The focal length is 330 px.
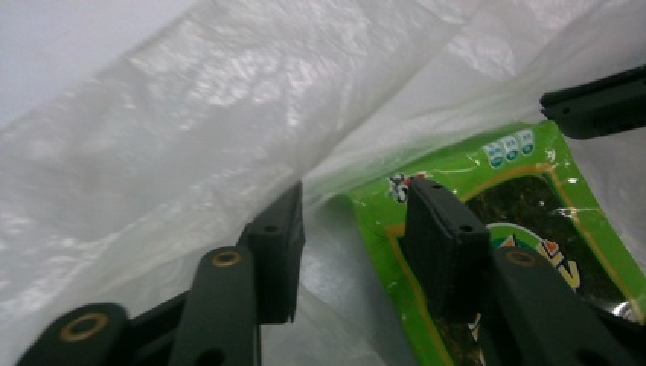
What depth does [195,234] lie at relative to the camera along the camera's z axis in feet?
0.366

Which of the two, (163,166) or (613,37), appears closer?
(163,166)

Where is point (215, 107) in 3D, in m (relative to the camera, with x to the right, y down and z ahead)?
(-0.048, -0.034, 0.146)

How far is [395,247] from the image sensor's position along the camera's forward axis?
10.6cm

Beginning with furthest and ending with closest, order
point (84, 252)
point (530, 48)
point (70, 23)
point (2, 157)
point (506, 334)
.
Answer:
1. point (530, 48)
2. point (70, 23)
3. point (2, 157)
4. point (84, 252)
5. point (506, 334)

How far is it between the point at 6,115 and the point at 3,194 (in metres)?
0.033

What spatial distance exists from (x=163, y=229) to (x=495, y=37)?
20.8cm

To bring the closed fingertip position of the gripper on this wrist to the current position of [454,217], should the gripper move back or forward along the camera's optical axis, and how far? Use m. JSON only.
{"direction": "back", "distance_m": 0.038}

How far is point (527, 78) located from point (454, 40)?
0.158 ft

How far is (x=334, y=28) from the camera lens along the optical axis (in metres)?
0.176

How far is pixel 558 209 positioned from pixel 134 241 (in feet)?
0.513

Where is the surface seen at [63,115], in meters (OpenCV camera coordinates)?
(-0.104, -0.027, 0.132)

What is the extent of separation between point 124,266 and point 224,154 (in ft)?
0.179

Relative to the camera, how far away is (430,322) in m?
0.096

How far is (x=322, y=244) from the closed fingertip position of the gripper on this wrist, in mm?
18

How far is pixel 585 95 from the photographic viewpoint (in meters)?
0.163

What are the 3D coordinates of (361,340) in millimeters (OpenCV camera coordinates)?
(15, 60, 125)

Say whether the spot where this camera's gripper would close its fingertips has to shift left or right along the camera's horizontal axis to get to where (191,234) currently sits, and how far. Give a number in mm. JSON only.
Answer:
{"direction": "left", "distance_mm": 54}

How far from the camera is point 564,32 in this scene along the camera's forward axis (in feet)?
0.678

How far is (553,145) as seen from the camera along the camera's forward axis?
5.48 inches

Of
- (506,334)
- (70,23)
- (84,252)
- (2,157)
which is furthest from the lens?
(70,23)

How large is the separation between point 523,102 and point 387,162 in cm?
10.1

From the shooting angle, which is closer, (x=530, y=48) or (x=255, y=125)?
(x=255, y=125)

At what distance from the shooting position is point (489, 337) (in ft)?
0.215

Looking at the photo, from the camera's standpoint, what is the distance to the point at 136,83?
143mm

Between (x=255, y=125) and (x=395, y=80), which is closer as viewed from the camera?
(x=255, y=125)

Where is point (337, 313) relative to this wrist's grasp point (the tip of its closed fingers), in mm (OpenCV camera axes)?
(-4, 42, 13)
